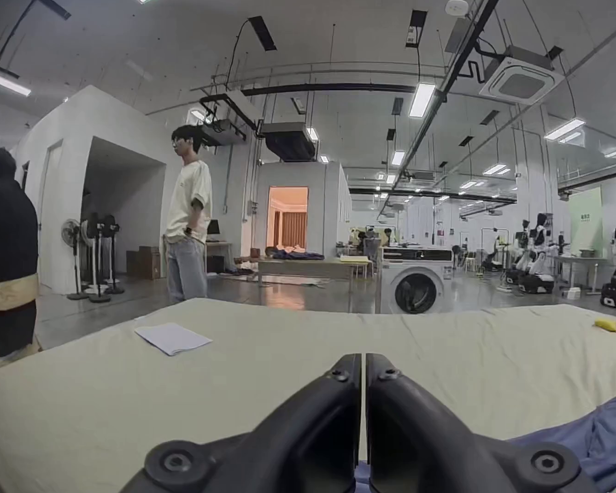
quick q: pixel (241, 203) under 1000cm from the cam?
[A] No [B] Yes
B
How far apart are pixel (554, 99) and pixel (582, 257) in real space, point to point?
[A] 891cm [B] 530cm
B
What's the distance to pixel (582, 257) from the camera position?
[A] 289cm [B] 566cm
A
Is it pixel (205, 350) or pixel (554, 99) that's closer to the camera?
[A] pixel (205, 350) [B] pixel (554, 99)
A
